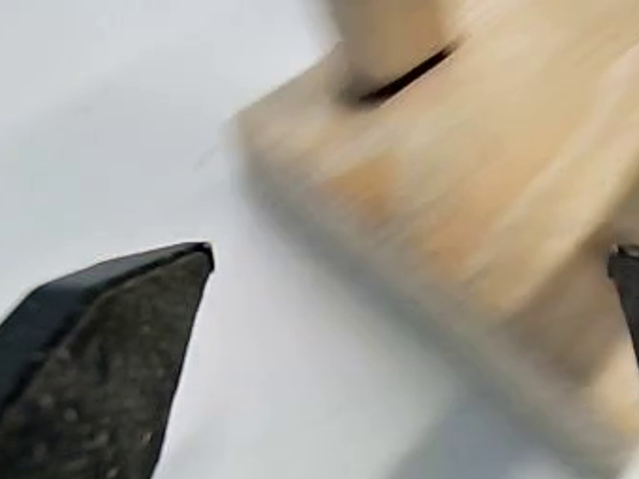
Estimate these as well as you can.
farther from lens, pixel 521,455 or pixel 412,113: pixel 412,113
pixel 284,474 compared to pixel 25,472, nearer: pixel 25,472
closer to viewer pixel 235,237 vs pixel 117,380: pixel 117,380
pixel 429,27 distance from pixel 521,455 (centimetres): 11.4
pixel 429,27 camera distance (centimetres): 15.6
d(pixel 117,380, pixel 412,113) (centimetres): 11.1
